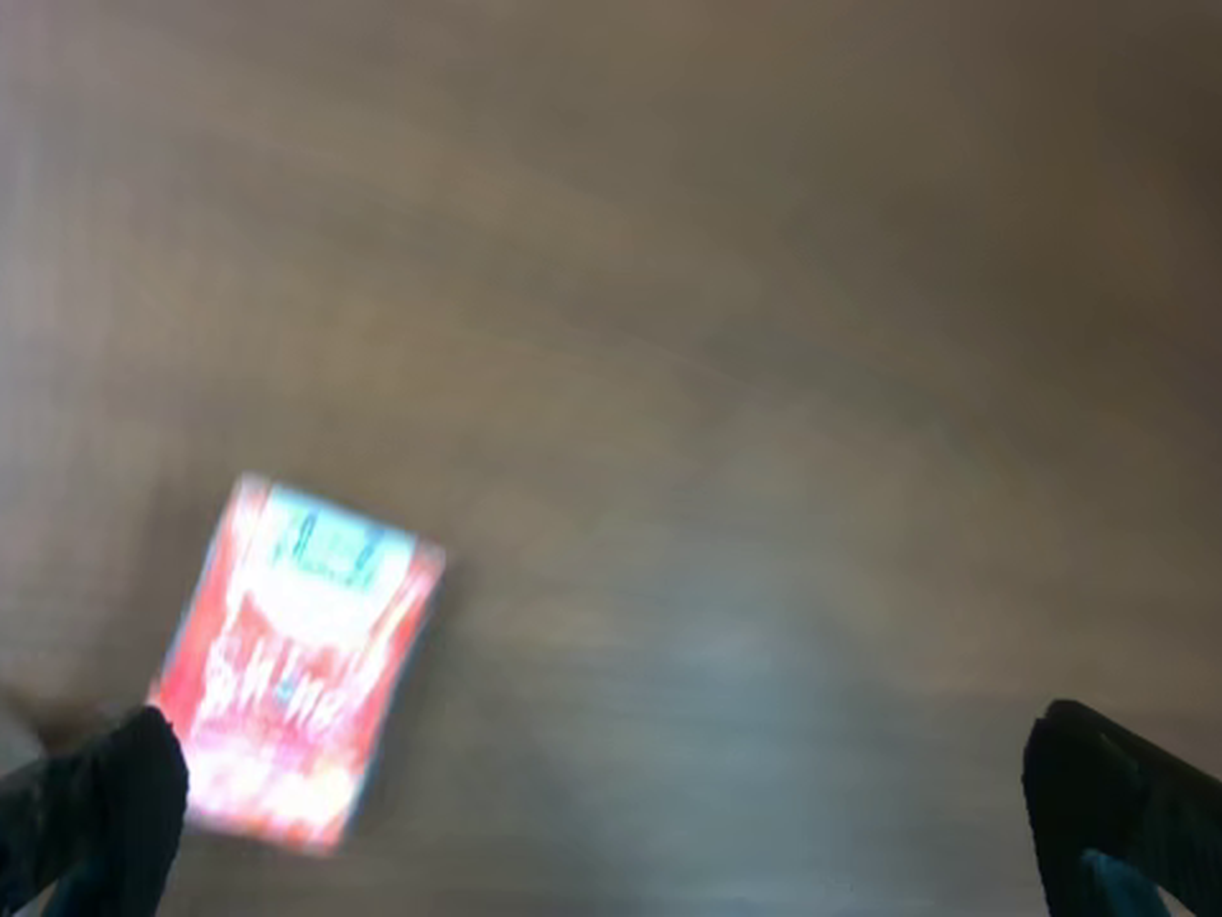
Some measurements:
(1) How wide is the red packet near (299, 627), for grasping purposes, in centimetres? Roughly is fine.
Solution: The width across the red packet near (299, 627) works out to 5 centimetres.
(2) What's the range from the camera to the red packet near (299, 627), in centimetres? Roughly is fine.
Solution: The distance from the camera to the red packet near (299, 627) is 20 centimetres.
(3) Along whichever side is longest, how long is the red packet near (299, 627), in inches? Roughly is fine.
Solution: Measured along its longest side, the red packet near (299, 627) is about 3 inches.
